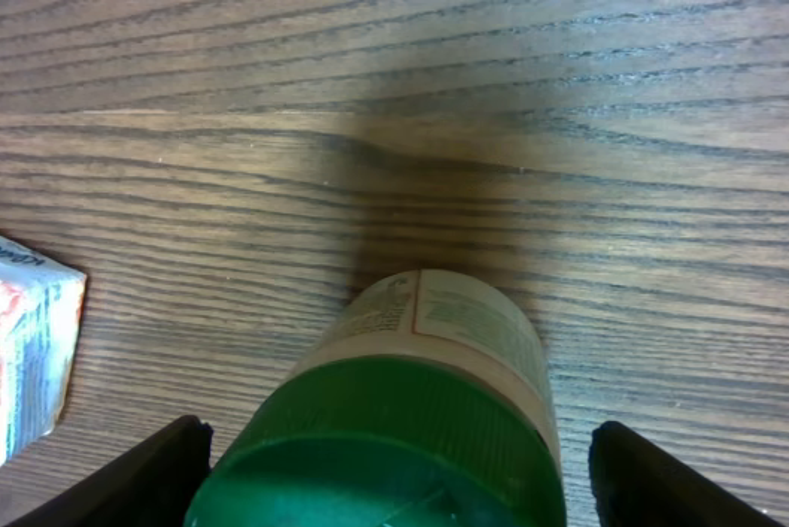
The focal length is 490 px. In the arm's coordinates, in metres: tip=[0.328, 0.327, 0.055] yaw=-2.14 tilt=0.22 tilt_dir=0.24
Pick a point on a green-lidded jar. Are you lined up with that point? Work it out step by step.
Green-lidded jar: at (398, 445)
Where the gripper would land: (445, 324)
Gap right in the image ≈ 0.003 m
Gap up in the image ≈ 0.018 m (as if seen from straight overhead; perspective puts the point's pixel below the landing spot)
Image right, in the arm's axes = (cos(yaw), sin(yaw)) = (cos(-2.14), sin(-2.14)) = (-0.539, -0.842)
Image up, in the arm's axes = (-sin(yaw), cos(yaw)) = (0.842, -0.539)
Move = gap right × image right + gap up × image up = 0.003 × (-0.539, -0.842) + 0.018 × (0.842, -0.539) = (0.014, -0.012) m
New position = tip + move = (0.328, 0.327) + (0.014, -0.012) = (0.342, 0.315) m
Distance to move = √(0.014² + (-0.012)²) = 0.018 m
Lined up (within 0.02 m)? 0.018 < 0.02, so yes
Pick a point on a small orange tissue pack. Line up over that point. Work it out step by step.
Small orange tissue pack: at (11, 293)
Where the gripper would land: (445, 324)
Gap right in the image ≈ -0.135 m
Gap up in the image ≈ 0.010 m
Image right, in the arm's axes = (cos(yaw), sin(yaw)) = (cos(-2.14), sin(-2.14)) = (-0.539, -0.842)
Image up, in the arm's axes = (-sin(yaw), cos(yaw)) = (0.842, -0.539)
Move = gap right × image right + gap up × image up = -0.135 × (-0.539, -0.842) + 0.010 × (0.842, -0.539) = (0.081, 0.108) m
New position = tip + move = (0.328, 0.327) + (0.081, 0.108) = (0.409, 0.435) m
Distance to move = √(0.081² + 0.108²) = 0.135 m
Lined up already (within 0.02 m)? 0.135 ≥ 0.02, so no
